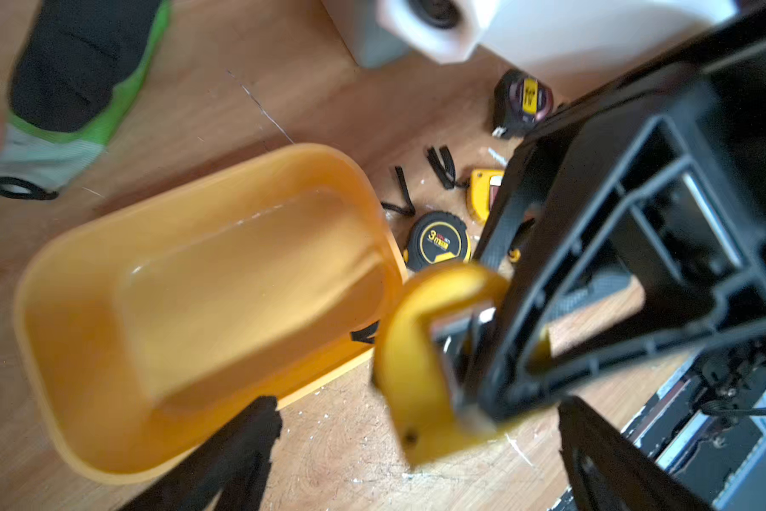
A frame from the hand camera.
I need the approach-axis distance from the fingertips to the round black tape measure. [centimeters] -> 18.0 centimeters
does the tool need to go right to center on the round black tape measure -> Yes
